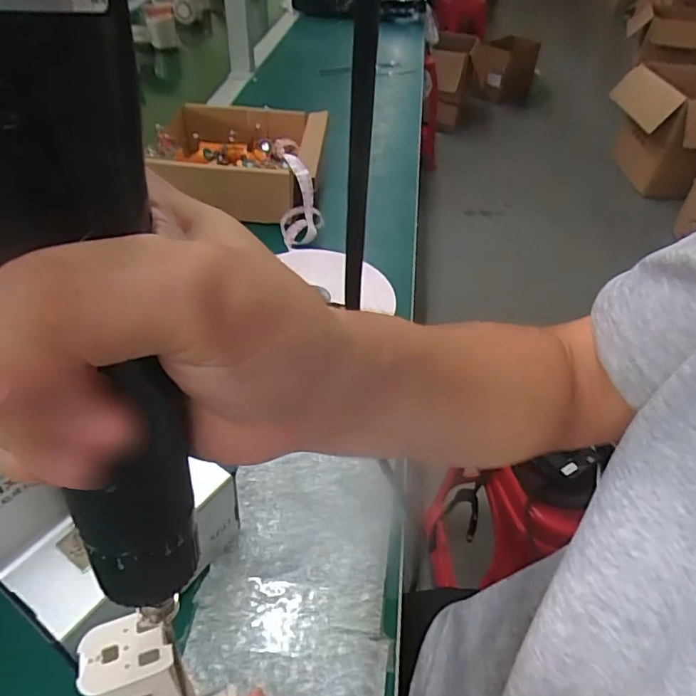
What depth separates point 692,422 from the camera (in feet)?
0.85

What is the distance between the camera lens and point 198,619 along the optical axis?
35.1 centimetres

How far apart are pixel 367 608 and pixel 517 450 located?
0.15 m

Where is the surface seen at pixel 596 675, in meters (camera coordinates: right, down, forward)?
(0.138, 0.181, 0.302)

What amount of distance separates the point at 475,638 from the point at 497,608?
0.03 metres

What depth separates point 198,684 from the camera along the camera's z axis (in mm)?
325

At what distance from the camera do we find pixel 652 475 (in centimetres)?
27.4

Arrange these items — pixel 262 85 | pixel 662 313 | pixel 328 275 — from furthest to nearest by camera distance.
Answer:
pixel 262 85 → pixel 328 275 → pixel 662 313

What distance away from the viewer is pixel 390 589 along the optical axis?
1.233 feet

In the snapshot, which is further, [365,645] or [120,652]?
[365,645]

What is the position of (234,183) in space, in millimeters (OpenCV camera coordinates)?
(-142, -206, 679)

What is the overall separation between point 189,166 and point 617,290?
1.718 ft

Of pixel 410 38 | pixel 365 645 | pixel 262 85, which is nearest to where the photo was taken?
pixel 365 645

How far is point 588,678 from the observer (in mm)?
304

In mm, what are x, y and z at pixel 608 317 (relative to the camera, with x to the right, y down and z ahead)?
(147, -17, 306)

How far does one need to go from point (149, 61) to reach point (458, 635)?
4.521 ft

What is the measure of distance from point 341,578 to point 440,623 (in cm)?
18.9

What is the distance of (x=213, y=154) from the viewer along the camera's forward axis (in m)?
0.72

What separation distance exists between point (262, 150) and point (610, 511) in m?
0.63

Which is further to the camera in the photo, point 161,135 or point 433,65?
point 433,65

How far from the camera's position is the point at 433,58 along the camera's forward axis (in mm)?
2352

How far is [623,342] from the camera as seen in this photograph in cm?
29.2

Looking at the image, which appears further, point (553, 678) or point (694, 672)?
point (553, 678)
